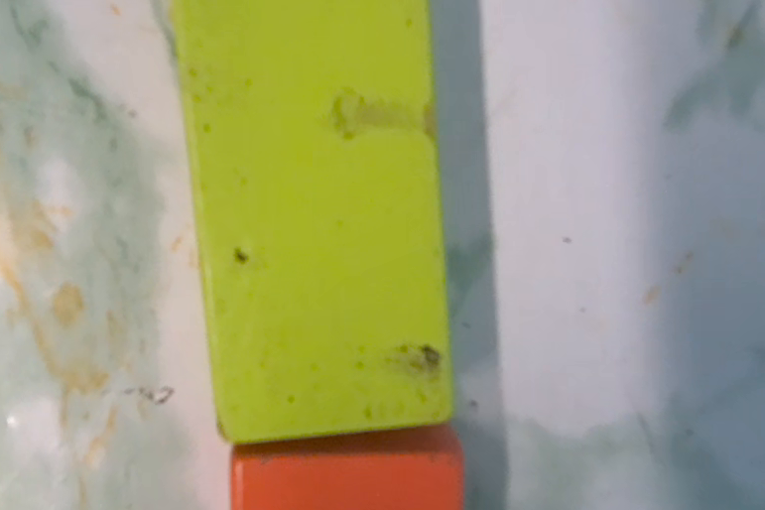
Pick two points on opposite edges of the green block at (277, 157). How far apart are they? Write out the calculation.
True span ≈ 2.8 cm
Endpoints: (190, 165), (434, 143)
Span in the image = sqrt((434 - 190)^2 + (165 - 143)^2) = 245 px
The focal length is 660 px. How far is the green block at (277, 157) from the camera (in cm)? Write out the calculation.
Distance from the camera = focal length * true span / span in the image = 660 * 2.8 / 245 = 7.5 cm
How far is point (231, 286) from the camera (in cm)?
7.8
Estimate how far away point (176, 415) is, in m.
0.095
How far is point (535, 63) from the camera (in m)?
0.092
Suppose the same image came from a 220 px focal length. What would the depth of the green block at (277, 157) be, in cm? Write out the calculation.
Distance from the camera = focal length * true span / span in the image = 220 * 2.8 / 245 = 2.5 cm
